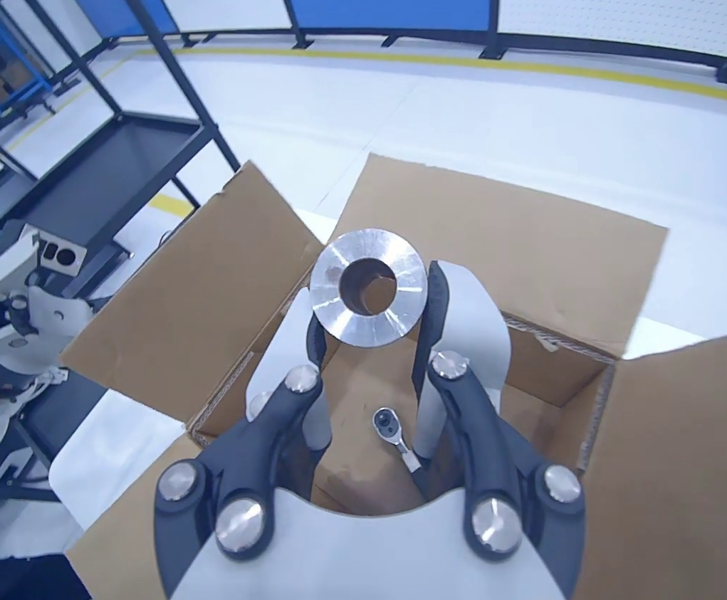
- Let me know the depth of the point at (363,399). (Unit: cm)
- The camera is 45.0 cm from the point at (363,399).
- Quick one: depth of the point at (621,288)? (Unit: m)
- 0.268 m from the camera.
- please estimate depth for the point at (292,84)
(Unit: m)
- The camera is 2.230 m from the point at (292,84).
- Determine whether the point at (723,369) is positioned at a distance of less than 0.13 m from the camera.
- no
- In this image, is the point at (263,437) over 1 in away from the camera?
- yes
